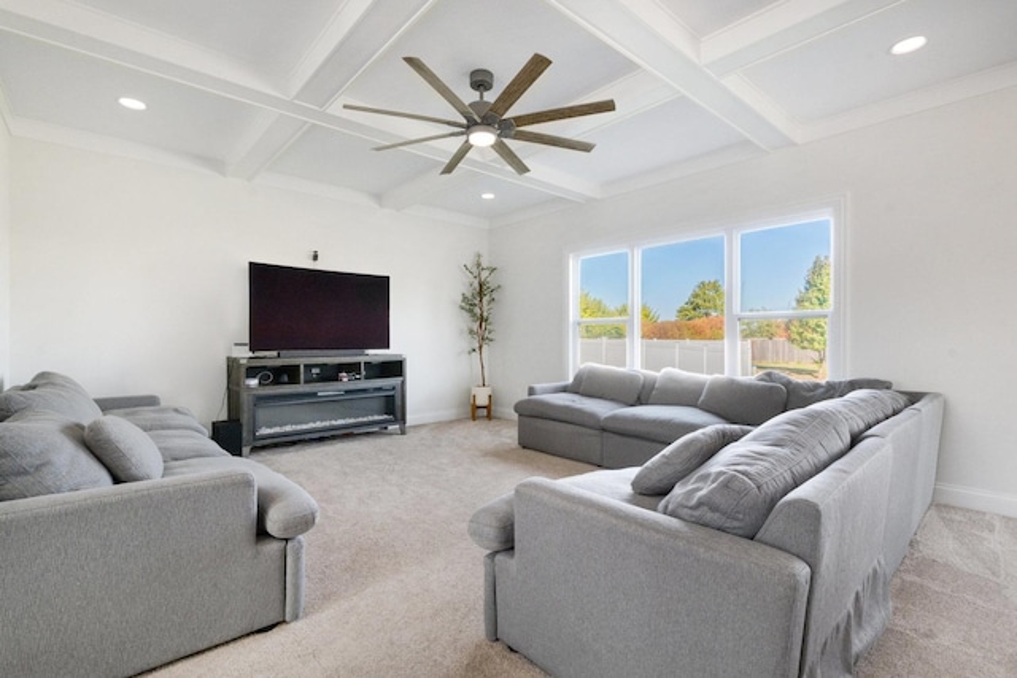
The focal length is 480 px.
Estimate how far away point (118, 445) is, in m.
1.727
